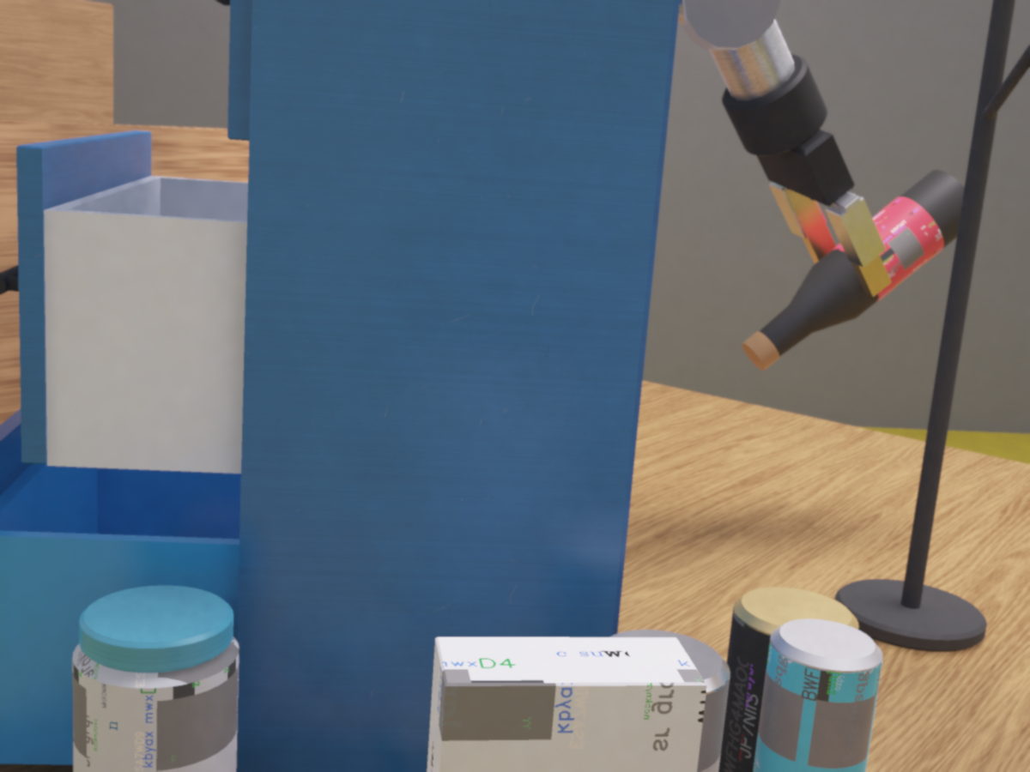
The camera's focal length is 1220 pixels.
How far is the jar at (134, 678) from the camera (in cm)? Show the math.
Real size: about 7.5 cm
Endpoints: (73, 678), (238, 678)
Apparent size = 238 - 73 = 165 px
Depth = focal length * real size / apparent size = 1220 * 7.5 / 165 = 55.5 cm
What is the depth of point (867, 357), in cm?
425.5
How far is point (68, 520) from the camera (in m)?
0.82
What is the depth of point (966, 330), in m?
4.28
